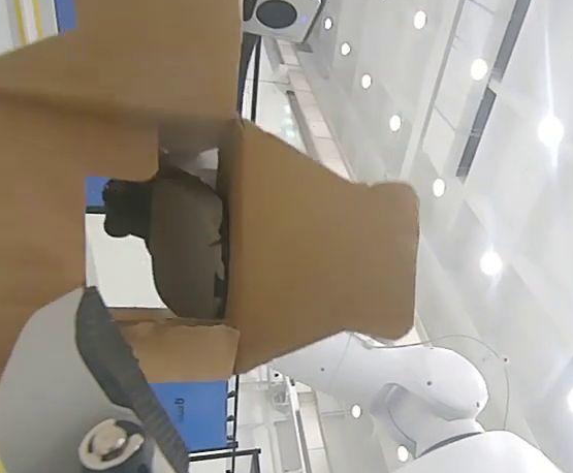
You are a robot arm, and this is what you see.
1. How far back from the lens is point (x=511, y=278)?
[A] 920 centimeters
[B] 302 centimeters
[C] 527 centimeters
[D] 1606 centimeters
C
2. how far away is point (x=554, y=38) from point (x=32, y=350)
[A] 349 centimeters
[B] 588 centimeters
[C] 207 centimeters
B
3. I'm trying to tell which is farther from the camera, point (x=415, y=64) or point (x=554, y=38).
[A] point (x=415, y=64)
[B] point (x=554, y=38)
A
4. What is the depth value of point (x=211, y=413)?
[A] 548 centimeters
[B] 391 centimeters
B
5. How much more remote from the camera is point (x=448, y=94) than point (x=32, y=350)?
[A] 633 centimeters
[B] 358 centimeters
A
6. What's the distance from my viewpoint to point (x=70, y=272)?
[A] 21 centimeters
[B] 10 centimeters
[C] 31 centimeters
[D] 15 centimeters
D
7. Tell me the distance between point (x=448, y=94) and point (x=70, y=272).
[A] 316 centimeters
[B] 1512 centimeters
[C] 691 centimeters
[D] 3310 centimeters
C
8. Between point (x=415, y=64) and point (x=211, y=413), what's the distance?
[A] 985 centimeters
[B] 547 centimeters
B
